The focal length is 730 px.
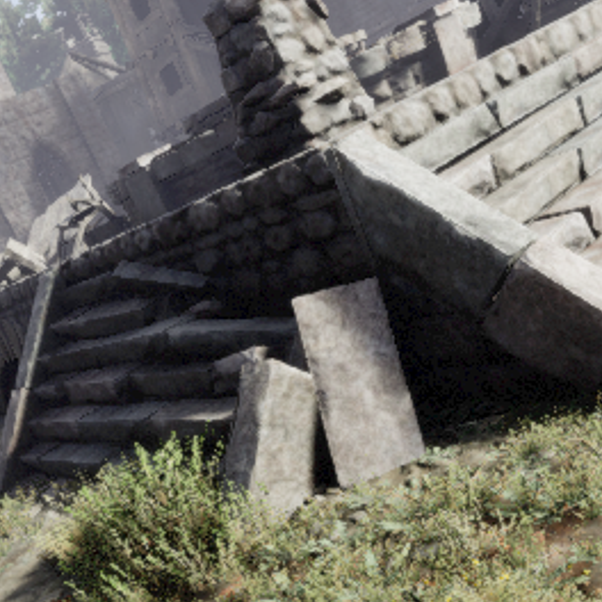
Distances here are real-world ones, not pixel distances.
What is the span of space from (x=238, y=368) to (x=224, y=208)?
3.94 feet

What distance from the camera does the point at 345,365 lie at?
13.4 ft

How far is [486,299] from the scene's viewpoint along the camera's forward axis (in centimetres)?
405

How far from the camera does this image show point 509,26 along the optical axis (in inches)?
462

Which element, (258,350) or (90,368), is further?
(90,368)

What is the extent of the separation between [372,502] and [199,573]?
0.91 metres

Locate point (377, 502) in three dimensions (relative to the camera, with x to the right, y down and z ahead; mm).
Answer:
(347, 951, 3354)

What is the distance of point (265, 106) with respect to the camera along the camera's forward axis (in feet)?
17.6

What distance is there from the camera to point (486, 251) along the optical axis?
155 inches

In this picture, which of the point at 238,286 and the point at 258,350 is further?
the point at 238,286

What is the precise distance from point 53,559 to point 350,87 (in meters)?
3.81

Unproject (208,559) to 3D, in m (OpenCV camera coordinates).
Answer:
(-0.46, 1.28, 3.42)

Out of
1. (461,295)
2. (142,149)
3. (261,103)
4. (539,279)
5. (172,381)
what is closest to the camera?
(539,279)

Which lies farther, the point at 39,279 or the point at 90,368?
the point at 39,279

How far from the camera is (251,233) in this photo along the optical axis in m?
4.97

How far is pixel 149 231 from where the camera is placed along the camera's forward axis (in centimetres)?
571

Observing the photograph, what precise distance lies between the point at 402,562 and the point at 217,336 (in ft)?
7.39

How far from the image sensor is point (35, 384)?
21.8ft

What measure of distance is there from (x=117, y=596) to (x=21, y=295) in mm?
5240

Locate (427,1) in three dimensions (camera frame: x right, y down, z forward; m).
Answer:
(4.15, -10.11, 28.45)

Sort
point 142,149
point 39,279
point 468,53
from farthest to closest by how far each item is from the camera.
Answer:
1. point 142,149
2. point 468,53
3. point 39,279

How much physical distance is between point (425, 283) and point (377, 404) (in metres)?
0.74

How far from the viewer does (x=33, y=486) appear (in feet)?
19.9
